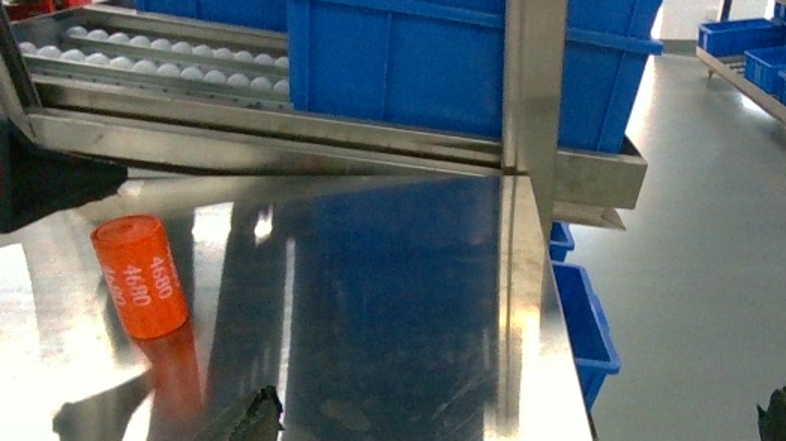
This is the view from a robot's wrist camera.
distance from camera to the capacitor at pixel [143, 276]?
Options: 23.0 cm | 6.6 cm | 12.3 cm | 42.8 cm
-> 42.8 cm
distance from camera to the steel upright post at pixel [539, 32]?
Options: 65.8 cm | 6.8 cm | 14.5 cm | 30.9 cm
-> 65.8 cm
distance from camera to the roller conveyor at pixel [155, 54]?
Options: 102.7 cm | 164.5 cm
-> 102.7 cm
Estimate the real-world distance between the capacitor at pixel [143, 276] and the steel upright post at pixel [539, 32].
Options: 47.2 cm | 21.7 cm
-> 47.2 cm
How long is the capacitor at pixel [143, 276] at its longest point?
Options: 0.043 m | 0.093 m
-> 0.093 m
